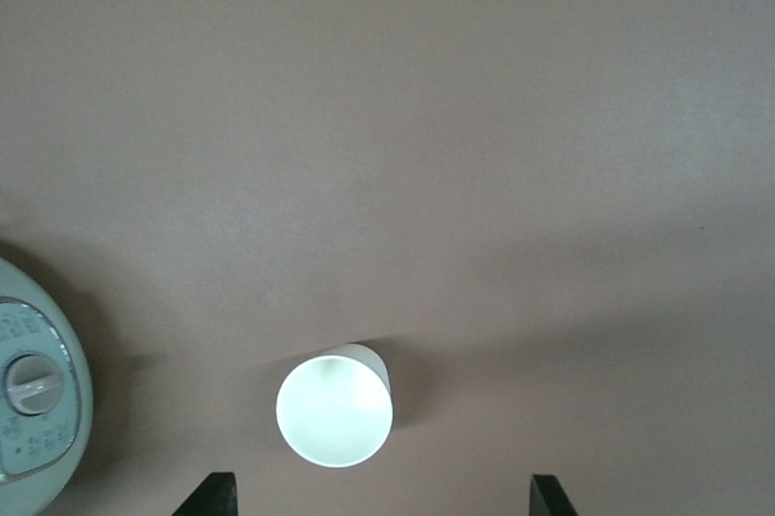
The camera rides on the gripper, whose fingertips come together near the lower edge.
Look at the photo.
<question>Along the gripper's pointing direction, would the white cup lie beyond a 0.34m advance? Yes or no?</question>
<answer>no</answer>
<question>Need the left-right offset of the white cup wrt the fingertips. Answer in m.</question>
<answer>0.055m left</answer>
